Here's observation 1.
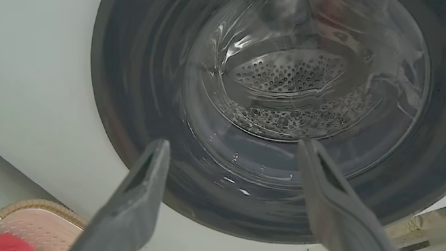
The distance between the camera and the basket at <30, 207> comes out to 40 cm.
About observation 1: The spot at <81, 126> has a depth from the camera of 45 cm.
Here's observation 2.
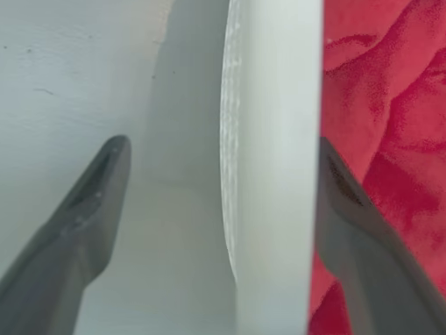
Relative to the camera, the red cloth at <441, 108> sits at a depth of 11 cm.
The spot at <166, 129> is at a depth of 20 cm.
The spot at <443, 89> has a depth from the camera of 11 cm.
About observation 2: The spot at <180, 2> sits 20 cm from the camera.
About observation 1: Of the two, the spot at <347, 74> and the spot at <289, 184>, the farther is the spot at <289, 184>.
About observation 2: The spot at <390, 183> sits 11 cm from the camera.
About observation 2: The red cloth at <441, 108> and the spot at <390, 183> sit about 2 cm from each other.
